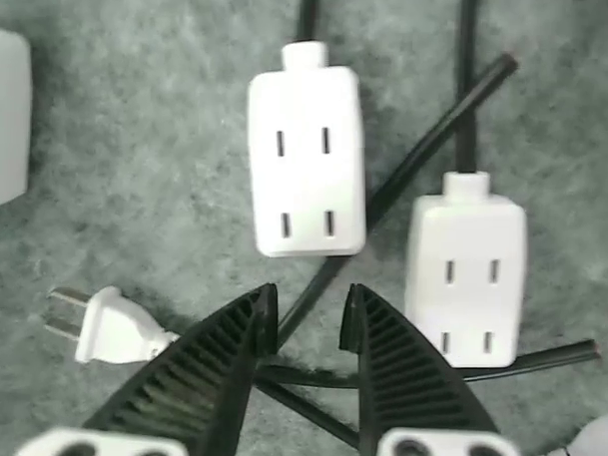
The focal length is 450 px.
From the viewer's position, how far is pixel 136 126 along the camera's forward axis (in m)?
0.149

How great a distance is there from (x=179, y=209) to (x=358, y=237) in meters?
0.061

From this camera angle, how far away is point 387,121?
139mm

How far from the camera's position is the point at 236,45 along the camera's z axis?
139mm

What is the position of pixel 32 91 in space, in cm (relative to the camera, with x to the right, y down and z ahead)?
(-9.1, -4.6, 15.1)

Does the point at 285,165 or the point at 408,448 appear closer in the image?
the point at 408,448

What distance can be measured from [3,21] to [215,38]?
0.070 metres

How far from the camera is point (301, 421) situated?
17.5 cm

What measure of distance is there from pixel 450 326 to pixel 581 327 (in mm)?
45

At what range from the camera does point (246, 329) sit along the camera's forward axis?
0.107m

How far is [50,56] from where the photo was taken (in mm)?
147

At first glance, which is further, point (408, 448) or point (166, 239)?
point (166, 239)

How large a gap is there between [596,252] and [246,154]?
0.115 metres

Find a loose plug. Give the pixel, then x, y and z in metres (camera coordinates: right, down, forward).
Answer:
(107, 322), at (-0.070, 0.034, 0.161)

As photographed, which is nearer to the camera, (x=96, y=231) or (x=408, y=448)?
(x=408, y=448)

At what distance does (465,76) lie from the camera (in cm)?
13.2

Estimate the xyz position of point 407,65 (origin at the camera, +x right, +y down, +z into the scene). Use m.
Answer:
(0.030, -0.047, 0.133)

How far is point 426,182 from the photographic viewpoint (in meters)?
0.145

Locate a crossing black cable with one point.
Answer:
[411, 158]
